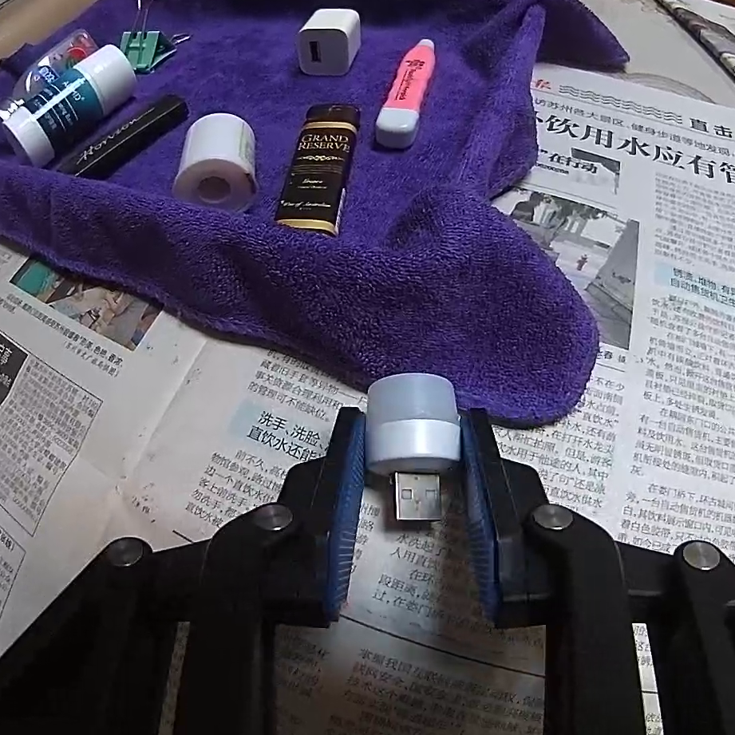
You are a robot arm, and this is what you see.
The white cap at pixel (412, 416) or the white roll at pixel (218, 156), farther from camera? the white roll
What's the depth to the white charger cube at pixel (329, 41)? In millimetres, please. Close to 211 mm.
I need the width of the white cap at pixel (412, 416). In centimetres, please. That'd be about 2.2 cm.
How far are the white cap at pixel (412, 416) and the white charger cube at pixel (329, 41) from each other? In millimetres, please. Roughly 186 mm in a straight line.
